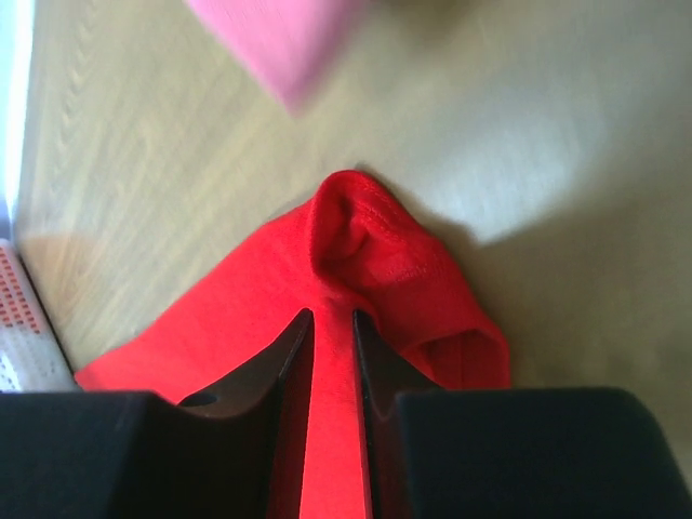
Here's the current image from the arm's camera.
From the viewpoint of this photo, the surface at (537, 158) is 9.6 cm away.
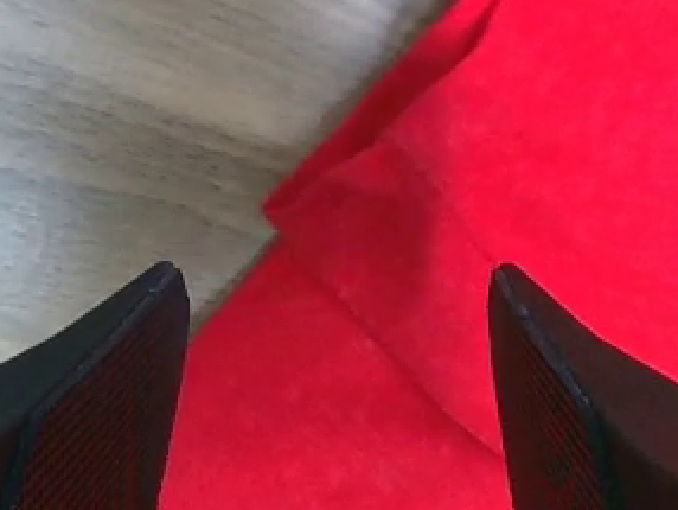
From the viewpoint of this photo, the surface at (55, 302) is 17.5 cm away.
